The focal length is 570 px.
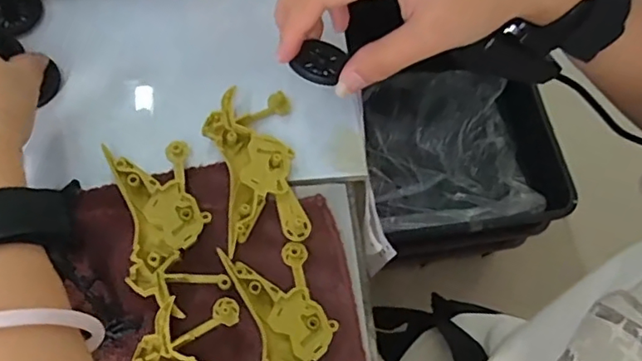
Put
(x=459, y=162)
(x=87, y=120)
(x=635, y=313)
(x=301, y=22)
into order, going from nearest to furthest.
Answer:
(x=635, y=313) → (x=301, y=22) → (x=87, y=120) → (x=459, y=162)

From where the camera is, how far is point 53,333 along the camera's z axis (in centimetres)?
18.7

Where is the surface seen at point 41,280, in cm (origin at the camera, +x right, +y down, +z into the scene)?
(-10.3, 3.7, 20.4)

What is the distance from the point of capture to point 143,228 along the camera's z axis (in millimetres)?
314

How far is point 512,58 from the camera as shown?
1.175 feet

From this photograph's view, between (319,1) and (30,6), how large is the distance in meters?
0.203

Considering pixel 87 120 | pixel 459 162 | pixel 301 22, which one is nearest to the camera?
pixel 301 22

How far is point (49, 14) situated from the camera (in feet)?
1.211

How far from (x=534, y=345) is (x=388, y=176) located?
67.2 cm

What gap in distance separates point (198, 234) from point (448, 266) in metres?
0.913

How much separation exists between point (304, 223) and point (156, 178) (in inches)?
3.63

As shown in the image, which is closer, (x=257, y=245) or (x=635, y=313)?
(x=635, y=313)

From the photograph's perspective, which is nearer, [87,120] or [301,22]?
[301,22]

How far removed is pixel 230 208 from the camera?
0.321 metres

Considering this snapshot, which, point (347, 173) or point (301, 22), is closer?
point (301, 22)

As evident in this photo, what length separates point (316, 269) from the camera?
0.324 metres

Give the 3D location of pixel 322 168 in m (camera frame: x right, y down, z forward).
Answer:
(0.001, -0.007, 0.351)

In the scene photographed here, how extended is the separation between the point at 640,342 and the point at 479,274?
3.114 feet

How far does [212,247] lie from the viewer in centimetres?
31.7

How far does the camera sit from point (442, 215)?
0.969 meters

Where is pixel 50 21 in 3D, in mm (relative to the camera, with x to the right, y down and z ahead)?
(-177, -104, 368)

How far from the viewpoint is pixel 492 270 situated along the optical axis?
3.817ft

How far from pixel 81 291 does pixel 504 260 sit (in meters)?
0.986
